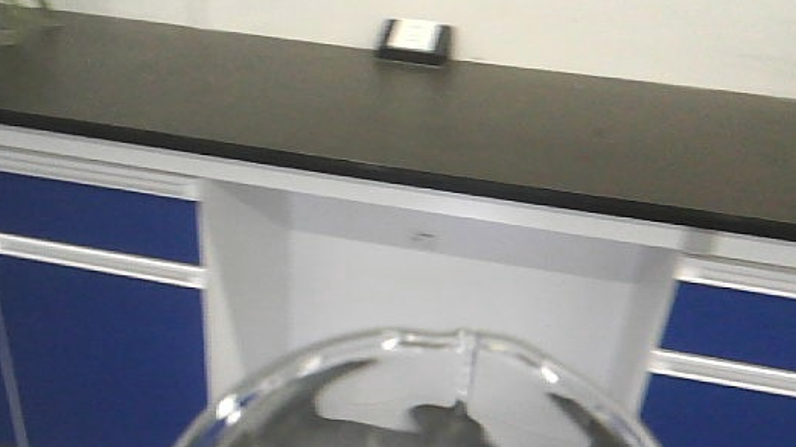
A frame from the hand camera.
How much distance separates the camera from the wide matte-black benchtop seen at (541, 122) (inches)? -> 48.3 inches
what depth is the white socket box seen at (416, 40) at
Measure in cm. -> 156.8 centimetres
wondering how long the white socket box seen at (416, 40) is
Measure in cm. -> 15.4 centimetres
